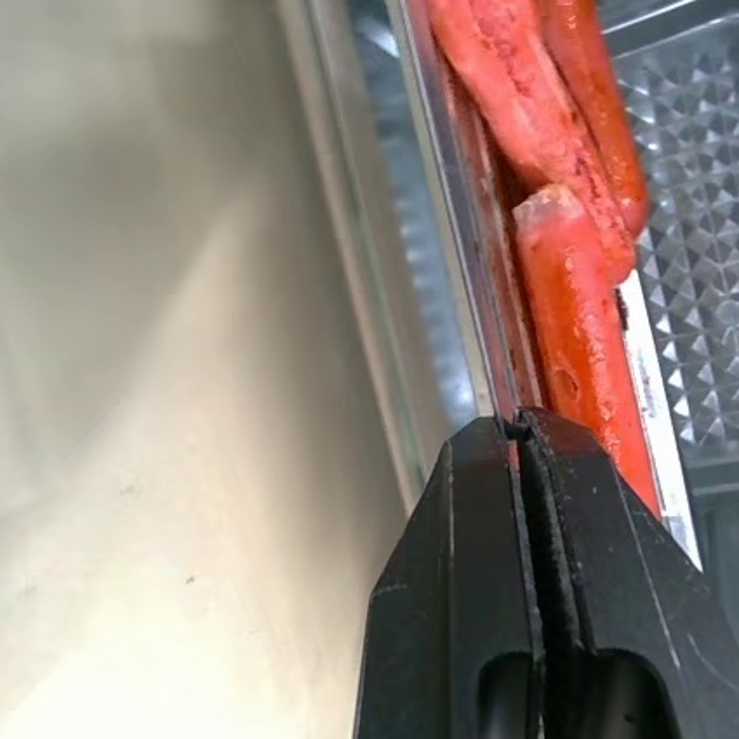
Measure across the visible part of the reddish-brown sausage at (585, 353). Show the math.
Real span ≈ 1.4 cm
Opposite edges: (543, 363), (623, 345)
Span in the image = √((623 − 543)² + (363 − 345)²) = 82 px
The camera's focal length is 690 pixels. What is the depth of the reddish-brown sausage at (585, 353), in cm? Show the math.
Depth = focal length × real span ÷ span in the image = 690 × 1.4 ÷ 82 = 11.8 cm
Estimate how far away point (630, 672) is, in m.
0.057
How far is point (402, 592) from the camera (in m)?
0.063
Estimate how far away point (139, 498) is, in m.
0.164
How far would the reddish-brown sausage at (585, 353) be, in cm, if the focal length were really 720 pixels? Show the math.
Depth = focal length × real span ÷ span in the image = 720 × 1.4 ÷ 82 = 12.3 cm
